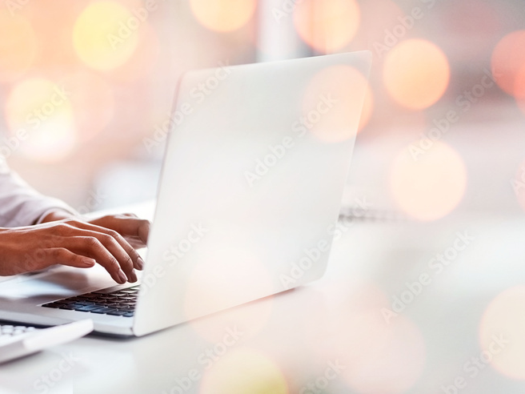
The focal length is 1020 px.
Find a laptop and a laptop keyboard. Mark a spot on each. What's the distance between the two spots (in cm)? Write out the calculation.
Laptop: pixel (215, 202), depth ≈ 87.2 cm
Laptop keyboard: pixel (101, 302), depth ≈ 92.0 cm
Gap in the image plane ≈ 13.8 cm
Depth gap = 92.0 - 87.2 = 4.8 cm
Distance = √(gap in the image plane² + depth gap²) = √(13.8² + 4.8²) = 14.6 cm
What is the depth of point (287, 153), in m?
0.930
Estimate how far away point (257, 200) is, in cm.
92.1
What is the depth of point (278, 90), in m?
0.890
